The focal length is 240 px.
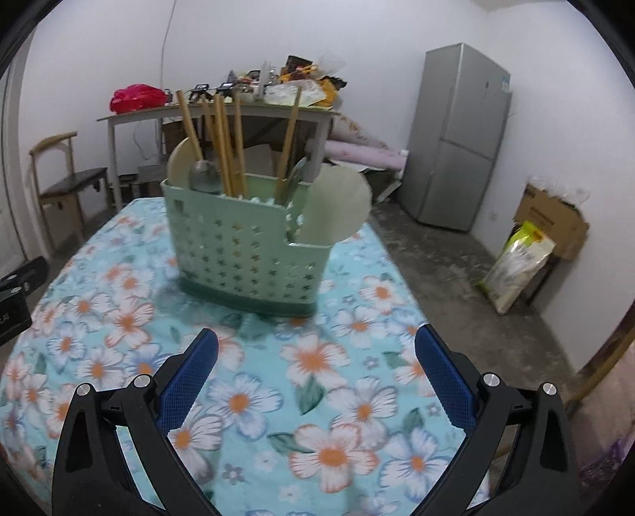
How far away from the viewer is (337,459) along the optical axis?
0.489 feet

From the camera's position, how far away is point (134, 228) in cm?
35.6

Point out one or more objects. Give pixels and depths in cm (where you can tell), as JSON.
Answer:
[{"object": "pale green utensil holder", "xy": [246, 254], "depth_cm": 23.0}, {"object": "cardboard box", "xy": [556, 222]}, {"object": "yellow-green sack", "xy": [516, 266], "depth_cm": 99.9}, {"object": "floral tablecloth", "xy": [238, 397], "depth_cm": 18.3}, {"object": "grey fridge", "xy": [457, 139], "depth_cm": 146.4}]

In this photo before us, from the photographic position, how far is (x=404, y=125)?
6.375 ft

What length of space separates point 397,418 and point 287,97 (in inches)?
43.81

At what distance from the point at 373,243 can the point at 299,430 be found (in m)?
0.35

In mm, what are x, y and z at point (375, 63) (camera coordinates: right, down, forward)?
(544, -1778, 1597)

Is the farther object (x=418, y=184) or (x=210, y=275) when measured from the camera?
(x=418, y=184)

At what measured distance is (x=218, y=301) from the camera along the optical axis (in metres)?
0.27

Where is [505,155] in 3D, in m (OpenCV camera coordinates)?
(1.657, -0.927, 1.475)

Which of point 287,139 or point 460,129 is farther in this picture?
point 460,129

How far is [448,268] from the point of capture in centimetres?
141.0

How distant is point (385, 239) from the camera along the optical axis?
1.57 m

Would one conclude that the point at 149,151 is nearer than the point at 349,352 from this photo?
No

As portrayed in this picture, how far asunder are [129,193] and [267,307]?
181.4 cm

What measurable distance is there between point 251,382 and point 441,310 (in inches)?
44.30

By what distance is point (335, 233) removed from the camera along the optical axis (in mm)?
229

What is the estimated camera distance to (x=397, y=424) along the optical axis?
17.8 cm
